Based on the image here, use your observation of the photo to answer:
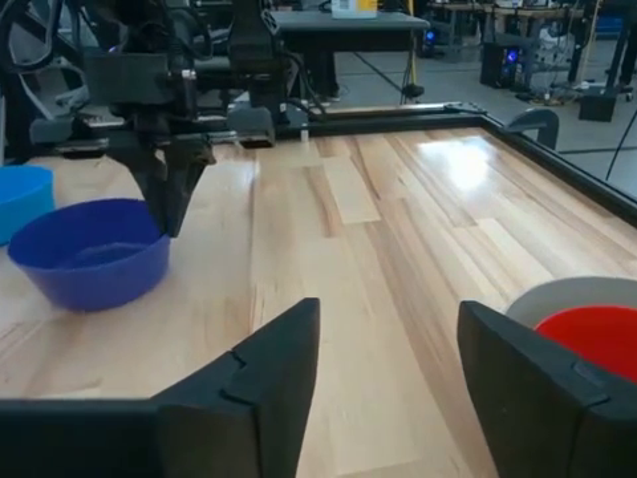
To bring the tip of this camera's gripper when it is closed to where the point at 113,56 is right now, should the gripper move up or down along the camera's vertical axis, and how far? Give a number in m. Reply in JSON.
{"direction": "up", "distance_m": 0.139}

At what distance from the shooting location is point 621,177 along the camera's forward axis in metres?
2.582

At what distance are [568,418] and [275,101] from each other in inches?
27.11

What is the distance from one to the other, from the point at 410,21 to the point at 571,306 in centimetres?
96.5

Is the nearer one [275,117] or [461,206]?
[461,206]

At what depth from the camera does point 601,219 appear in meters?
0.442

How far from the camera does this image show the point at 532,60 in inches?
154.85

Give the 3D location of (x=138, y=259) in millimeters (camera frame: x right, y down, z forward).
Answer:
(-141, 16, 353)

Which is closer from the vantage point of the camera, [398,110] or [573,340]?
[573,340]

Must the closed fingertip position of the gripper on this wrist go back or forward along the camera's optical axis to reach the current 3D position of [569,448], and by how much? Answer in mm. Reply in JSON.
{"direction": "back", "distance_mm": 50}

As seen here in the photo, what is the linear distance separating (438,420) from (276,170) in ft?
1.389

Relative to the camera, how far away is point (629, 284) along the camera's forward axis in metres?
0.251

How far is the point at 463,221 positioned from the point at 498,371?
1.310 ft

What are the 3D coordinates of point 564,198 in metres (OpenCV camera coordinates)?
(0.297, -0.049, 0.491)

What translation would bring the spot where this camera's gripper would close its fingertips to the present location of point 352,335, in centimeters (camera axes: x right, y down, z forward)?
(0.6, 5.4, 21.5)

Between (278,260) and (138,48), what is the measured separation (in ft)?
0.669

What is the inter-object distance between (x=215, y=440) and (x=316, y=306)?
57 millimetres

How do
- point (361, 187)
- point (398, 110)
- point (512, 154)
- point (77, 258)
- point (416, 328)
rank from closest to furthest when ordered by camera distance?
point (416, 328)
point (77, 258)
point (361, 187)
point (512, 154)
point (398, 110)

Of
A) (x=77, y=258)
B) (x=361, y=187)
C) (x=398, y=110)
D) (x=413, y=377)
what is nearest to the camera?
(x=413, y=377)

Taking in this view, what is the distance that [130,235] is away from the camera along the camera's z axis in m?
0.434

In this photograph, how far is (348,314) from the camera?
1.118 feet

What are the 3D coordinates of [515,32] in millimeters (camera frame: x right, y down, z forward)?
(1969, -2063, 4110)

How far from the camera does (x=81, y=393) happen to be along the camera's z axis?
0.958ft

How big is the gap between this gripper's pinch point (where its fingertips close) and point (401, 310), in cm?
24.2

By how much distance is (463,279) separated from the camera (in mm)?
369

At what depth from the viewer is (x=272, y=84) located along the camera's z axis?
0.666 meters

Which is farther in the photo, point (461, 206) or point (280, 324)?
point (461, 206)
